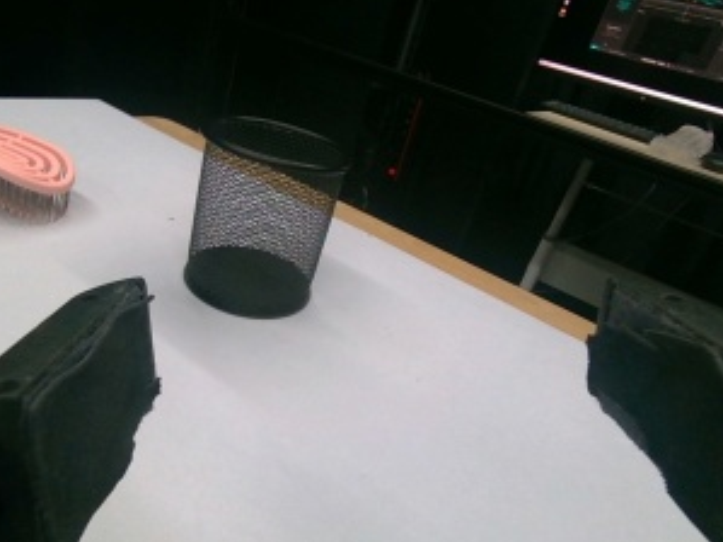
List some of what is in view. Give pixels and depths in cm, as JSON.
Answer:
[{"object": "cup", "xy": [262, 216], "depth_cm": 28.3}]

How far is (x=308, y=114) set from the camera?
1552mm

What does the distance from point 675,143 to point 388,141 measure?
110.7 cm

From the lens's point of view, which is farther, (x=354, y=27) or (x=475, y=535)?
(x=354, y=27)

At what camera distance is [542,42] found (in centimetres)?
150.3

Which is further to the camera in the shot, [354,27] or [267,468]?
[354,27]

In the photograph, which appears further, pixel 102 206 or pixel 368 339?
pixel 102 206

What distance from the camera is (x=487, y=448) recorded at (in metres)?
0.267

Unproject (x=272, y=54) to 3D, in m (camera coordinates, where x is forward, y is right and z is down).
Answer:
(1.468, -0.254, -0.613)

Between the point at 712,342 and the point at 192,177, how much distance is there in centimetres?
47.0

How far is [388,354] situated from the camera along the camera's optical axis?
0.316m

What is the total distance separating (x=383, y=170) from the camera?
2122 mm

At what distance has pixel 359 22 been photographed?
4.830 feet

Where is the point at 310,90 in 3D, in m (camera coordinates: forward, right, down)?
(1.524, -0.149, -0.526)

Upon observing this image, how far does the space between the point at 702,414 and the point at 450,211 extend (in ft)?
5.996

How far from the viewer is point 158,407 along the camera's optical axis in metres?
0.227

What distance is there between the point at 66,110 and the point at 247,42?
100.3cm

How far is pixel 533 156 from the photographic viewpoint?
1.650 meters
